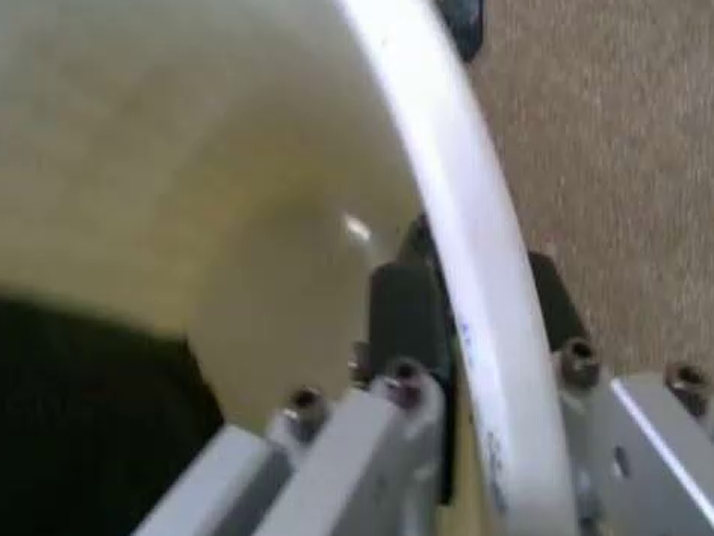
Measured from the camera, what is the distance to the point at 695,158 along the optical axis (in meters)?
0.280

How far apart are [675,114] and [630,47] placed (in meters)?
0.042

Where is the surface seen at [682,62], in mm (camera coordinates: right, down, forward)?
(201, -95, 283)

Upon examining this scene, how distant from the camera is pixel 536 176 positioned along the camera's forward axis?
30.7 cm

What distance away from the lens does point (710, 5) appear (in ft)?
0.912

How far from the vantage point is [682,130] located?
28.2 centimetres

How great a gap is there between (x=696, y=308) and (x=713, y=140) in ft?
0.253

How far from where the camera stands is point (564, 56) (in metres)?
0.303

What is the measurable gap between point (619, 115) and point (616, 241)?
0.195 feet

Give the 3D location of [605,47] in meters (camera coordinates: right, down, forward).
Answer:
(0.159, -0.105, 0.296)

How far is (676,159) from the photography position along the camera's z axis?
0.283 m

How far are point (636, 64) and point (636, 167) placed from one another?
4.9 centimetres

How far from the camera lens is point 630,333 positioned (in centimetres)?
28.9

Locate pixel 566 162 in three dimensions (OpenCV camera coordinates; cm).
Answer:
(13.4, -5.0, 30.2)

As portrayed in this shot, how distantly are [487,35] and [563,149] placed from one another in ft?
0.249

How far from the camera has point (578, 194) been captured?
0.299 metres

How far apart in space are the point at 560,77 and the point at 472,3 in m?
0.070

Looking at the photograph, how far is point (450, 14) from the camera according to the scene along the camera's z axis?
1.067 ft
